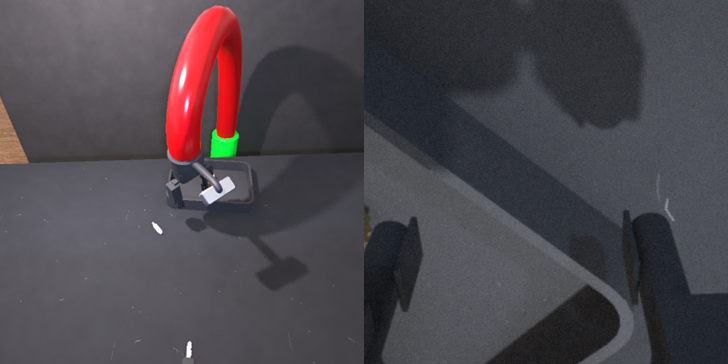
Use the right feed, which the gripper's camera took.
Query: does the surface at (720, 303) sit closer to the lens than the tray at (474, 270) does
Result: yes
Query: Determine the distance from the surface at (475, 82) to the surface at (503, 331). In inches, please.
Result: 5.4 in
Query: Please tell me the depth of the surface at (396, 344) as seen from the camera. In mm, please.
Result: 335 mm
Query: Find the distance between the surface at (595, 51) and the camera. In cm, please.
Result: 21.7 cm
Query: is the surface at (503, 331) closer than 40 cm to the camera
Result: yes
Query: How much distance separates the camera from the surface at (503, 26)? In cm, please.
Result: 21.8 cm
